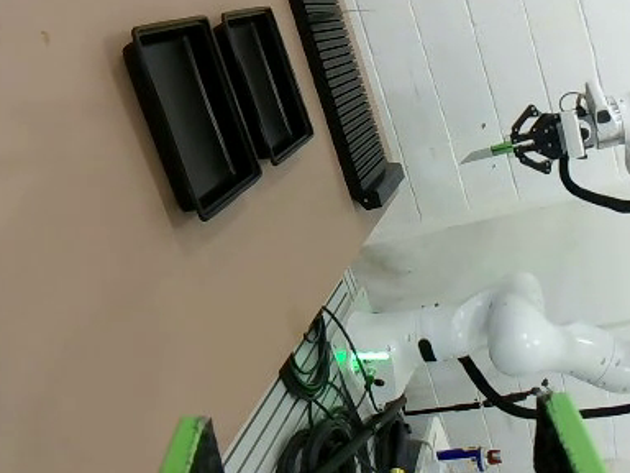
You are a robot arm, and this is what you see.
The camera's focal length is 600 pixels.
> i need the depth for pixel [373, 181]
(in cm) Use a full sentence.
The distance from the camera to pixel [373, 181] is 101.3 centimeters.
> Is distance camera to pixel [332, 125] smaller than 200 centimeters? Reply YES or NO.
YES
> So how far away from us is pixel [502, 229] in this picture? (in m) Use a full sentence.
Pixel [502, 229] has a depth from the camera of 2.114 meters.
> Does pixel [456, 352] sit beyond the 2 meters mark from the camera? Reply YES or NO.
NO
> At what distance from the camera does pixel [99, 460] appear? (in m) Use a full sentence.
From the lens, pixel [99, 460] is about 0.409 meters away.
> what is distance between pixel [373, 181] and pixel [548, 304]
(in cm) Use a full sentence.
The 3D distance between pixel [373, 181] and pixel [548, 304] comes to 140.6 centimeters.
